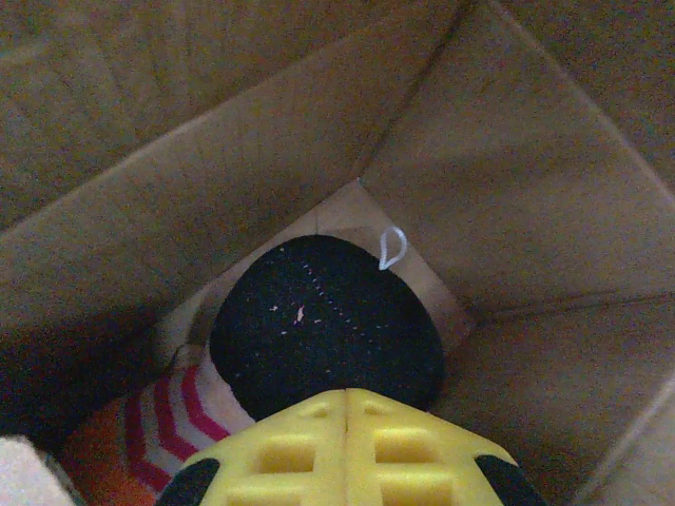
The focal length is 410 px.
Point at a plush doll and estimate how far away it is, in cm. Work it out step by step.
Position in the image: (312, 322)
Edges: (93, 415), (420, 303)
Apparent size = √((420 - 93)² + (415 - 303)²) = 346 px
Real size ≈ 14.8 cm
Depth = focal length × real size / apparent size = 410 × 14.8 / 346 = 17.5 cm
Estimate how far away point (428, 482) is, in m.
0.059
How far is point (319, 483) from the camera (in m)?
0.058
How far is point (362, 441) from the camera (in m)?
0.068
